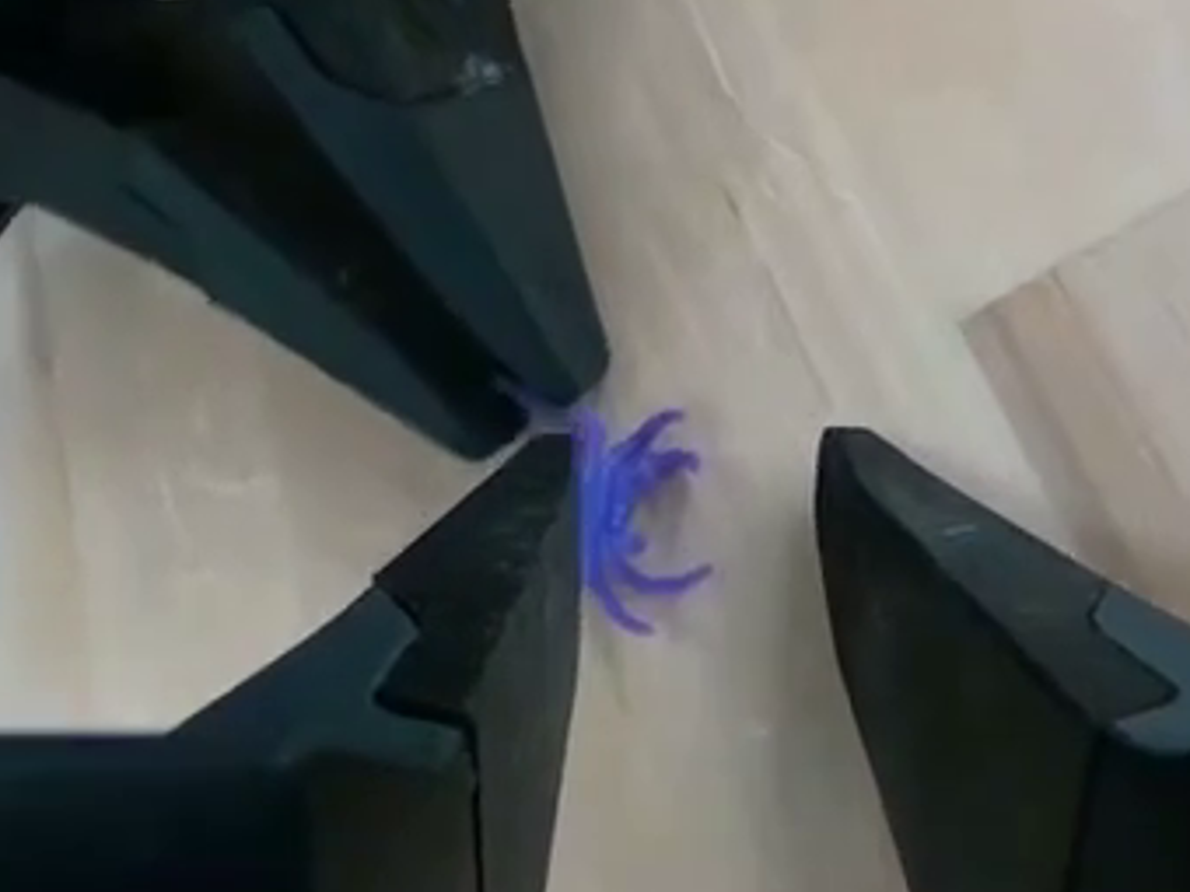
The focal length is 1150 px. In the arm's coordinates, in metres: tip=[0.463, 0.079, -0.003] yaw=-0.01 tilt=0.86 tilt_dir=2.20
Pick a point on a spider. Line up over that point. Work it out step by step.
Spider: at (628, 508)
Where the gripper would land: (772, 517)
Offset right in the picture ~ -0.017 m
Offset up in the picture ~ 0.002 m
Picture right, in the arm's axes = (cos(yaw), sin(yaw)) = (cos(-0.01), sin(-0.01)) = (1.000, -0.010)
Picture up, in the arm's axes = (-sin(yaw), cos(yaw)) = (0.010, 1.000)
Move = offset right * picture right + offset up * picture up = -0.017 * (1.000, -0.010) + 0.002 * (0.010, 1.000) = (-0.017, 0.002) m
New position = tip + move = (0.463, 0.079) + (-0.017, 0.002) = (0.446, 0.081) m
Length of the move = sqrt((-0.017)**2 + 0.002**2) = 0.017 m
Lined up before moving (within 0.02 m)? 0.017 < 0.02, so yes
